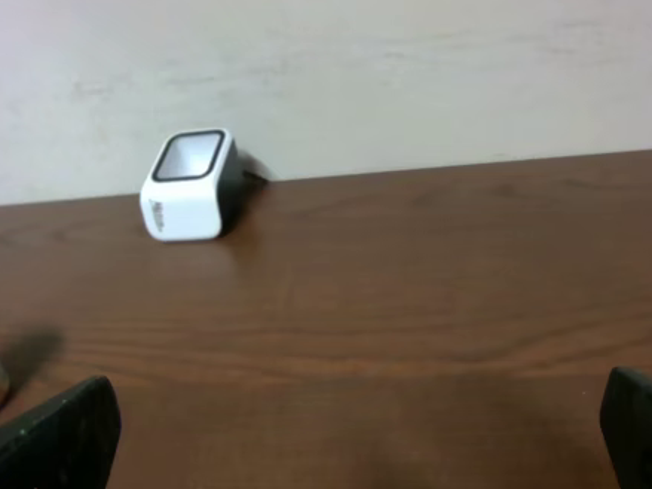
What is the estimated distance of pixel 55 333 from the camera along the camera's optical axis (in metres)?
0.425

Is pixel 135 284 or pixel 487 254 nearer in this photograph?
pixel 487 254

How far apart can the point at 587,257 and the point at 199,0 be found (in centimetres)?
47.4

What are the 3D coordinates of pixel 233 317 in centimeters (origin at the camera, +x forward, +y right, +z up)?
(40.1, -7.5, -6.0)

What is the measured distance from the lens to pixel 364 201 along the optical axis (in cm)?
54.1

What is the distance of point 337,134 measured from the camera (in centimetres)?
58.6

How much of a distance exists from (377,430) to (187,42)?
477 millimetres

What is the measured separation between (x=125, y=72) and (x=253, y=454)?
490 mm

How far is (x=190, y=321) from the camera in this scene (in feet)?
1.330

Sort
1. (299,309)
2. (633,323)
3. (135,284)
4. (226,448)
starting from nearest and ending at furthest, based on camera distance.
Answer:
(226,448), (633,323), (299,309), (135,284)

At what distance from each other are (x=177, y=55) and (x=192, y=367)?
15.04 inches

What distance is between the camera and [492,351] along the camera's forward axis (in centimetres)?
31.9

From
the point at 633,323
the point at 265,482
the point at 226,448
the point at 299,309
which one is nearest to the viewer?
the point at 265,482

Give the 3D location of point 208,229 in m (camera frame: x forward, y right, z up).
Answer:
(0.513, -0.122, 0.016)

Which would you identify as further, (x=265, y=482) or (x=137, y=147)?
(x=137, y=147)

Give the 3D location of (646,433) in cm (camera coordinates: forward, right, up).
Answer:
(7.9, 5.5, -3.2)

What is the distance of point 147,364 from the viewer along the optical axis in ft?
1.211

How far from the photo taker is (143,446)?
30.4 centimetres

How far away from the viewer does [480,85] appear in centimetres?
53.0

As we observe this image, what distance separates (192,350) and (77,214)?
36.5cm

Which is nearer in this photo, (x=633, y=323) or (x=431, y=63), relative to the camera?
(x=633, y=323)

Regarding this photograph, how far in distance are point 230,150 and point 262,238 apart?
0.374 feet

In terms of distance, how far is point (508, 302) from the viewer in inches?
14.03
